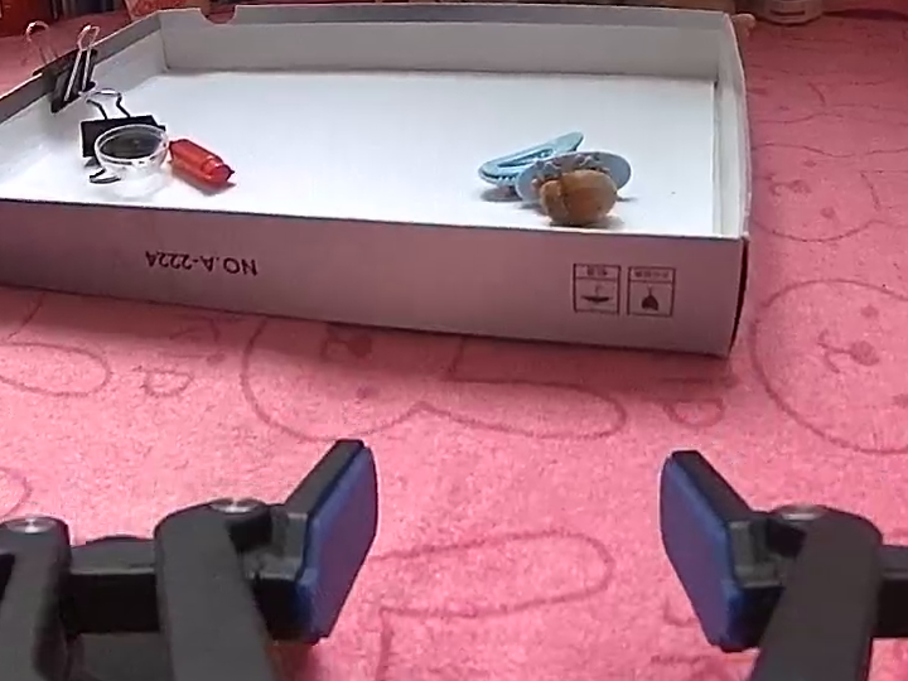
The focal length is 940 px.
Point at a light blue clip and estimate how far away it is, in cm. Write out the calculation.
Pixel: (498, 172)
Endpoints: (483, 180), (574, 148)
Size in the image = sqrt((574 - 483)**2 + (180 - 148)**2) = 96 px
Physical size ~ 3.4 cm
Distance = focal length * physical size / size in the image = 940 * 3.4 / 96 = 33.3 cm
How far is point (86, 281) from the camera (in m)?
0.275
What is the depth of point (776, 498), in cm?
20.0
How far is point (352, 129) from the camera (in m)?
0.393
